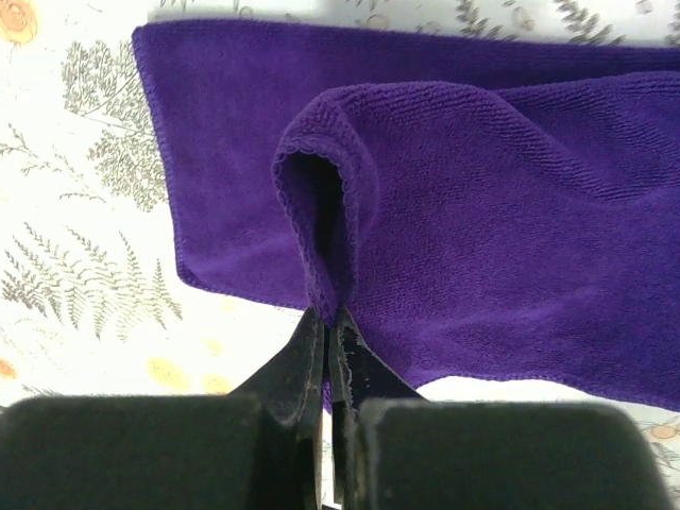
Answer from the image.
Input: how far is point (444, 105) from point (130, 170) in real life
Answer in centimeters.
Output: 17.6 cm
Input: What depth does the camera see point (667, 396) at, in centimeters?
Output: The camera is 23.0 cm from point (667, 396).
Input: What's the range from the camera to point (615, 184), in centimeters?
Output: The depth is 18.6 cm.
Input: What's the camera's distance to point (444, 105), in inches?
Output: Somewhere near 6.5 in.
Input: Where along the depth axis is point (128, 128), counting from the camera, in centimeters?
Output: It's 23.8 cm away.
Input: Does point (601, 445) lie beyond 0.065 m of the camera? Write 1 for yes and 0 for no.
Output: 0
